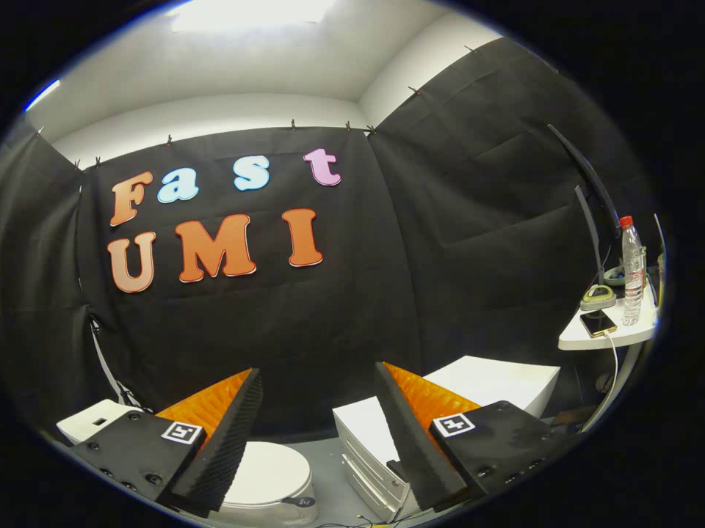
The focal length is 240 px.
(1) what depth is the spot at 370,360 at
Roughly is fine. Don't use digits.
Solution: one hundred twenty-five centimetres
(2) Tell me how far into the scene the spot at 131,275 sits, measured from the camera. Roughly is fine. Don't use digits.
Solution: eighty-eight centimetres
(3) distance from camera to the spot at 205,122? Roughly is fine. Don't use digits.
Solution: one hundred thirty-seven centimetres
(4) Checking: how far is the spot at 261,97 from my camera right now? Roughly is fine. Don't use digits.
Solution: one hundred sixty-five centimetres
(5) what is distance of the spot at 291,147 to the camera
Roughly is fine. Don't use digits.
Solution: one hundred thirty-two centimetres
